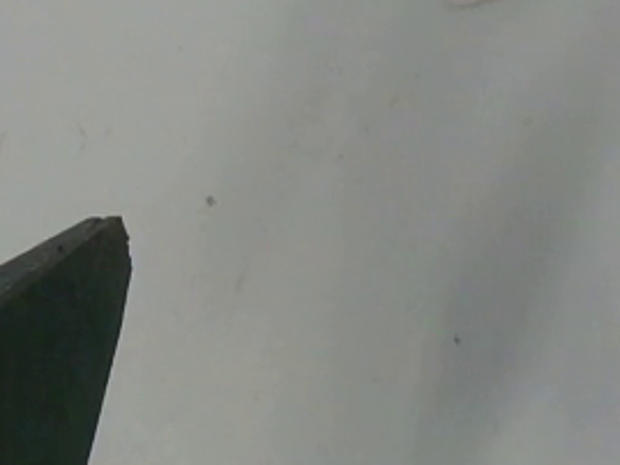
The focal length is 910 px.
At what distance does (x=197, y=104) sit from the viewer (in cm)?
39.0

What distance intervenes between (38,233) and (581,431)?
23.8 cm

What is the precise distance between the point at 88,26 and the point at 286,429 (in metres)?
0.199

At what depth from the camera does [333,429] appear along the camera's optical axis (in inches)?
13.88

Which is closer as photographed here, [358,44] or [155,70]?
[358,44]

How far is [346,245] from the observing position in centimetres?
36.2

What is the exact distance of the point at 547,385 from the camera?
1.092 feet

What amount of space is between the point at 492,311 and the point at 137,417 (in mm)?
147

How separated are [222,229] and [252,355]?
0.174 ft

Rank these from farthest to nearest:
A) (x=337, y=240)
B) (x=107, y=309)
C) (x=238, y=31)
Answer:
(x=238, y=31), (x=337, y=240), (x=107, y=309)

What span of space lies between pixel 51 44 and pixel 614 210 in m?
0.258

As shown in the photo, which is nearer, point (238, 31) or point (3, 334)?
point (3, 334)

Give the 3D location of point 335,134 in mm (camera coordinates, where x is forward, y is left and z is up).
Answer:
(371, -11, 41)

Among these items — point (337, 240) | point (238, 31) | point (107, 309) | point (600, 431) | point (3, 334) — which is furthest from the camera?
point (238, 31)

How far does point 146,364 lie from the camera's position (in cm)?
37.7

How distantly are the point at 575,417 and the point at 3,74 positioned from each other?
0.946 ft

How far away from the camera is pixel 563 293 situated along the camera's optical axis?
336 mm

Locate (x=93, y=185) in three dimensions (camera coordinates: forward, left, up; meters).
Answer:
(0.397, 0.092, 0.021)

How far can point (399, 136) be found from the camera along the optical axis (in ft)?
1.190

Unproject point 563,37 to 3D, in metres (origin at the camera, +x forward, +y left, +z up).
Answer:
(0.351, -0.102, 0.078)

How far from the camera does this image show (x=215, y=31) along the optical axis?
393mm

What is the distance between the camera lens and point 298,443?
1.167ft

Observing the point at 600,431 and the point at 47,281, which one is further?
the point at 600,431
